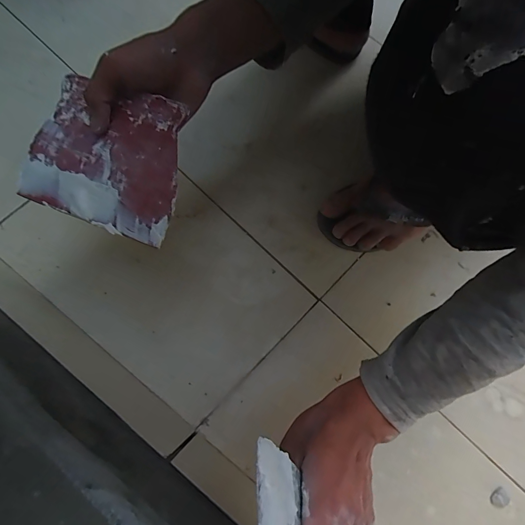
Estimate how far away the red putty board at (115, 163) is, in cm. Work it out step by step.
Endpoints: (29, 146), (176, 195)
Actual span ≈ 14.2 cm
Apparent span = √((176 - 29)² + (195 - 146)²) = 155 px
Focal length ≈ 350 px
Depth = focal length · actual span / apparent span = 350 · 14.2 / 155 = 32.1 cm
